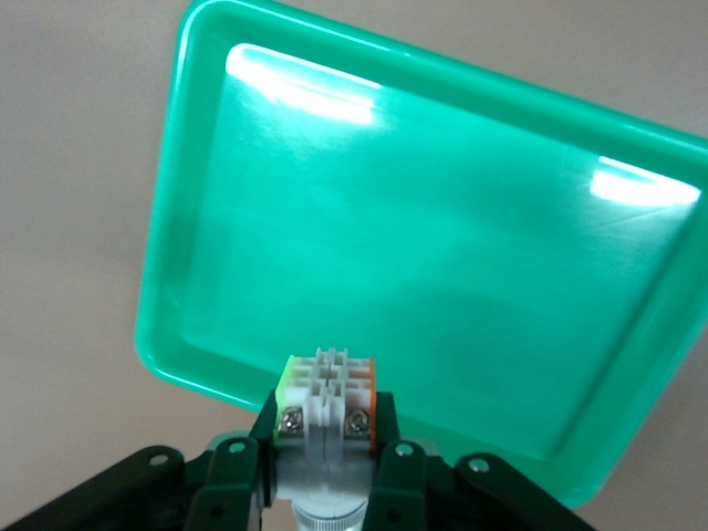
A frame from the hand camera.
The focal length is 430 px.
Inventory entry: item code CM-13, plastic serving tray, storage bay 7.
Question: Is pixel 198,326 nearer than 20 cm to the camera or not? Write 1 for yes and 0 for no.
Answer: 0

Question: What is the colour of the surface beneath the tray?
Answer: Greyish beige

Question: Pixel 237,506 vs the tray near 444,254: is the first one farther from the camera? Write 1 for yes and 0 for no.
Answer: 0

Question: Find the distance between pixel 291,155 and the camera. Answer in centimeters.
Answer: 26.8 cm

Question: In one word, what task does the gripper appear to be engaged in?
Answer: Unclear

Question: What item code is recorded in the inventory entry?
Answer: CM-13

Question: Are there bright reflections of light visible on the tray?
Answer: Yes, there are.

